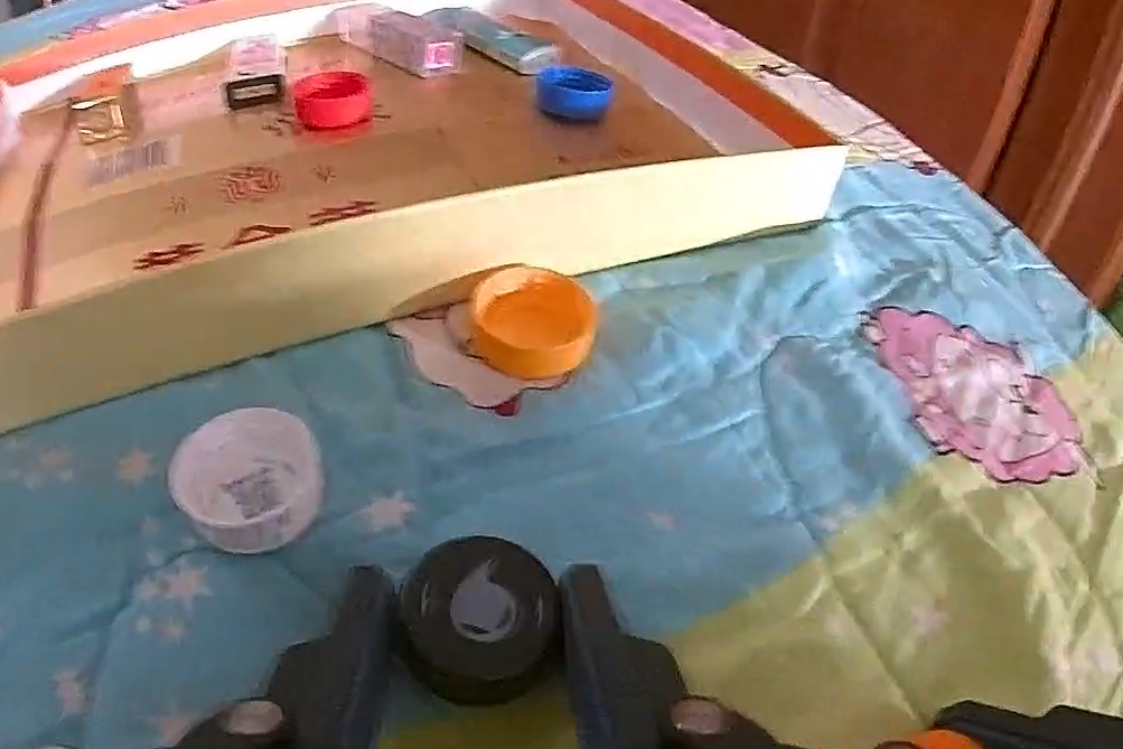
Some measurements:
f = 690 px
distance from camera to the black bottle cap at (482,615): 11.4 cm
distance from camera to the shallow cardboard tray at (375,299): 16.8 cm
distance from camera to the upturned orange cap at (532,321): 16.7 cm
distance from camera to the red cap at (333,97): 24.0 cm
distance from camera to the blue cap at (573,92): 23.5 cm
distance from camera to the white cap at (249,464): 13.4 cm
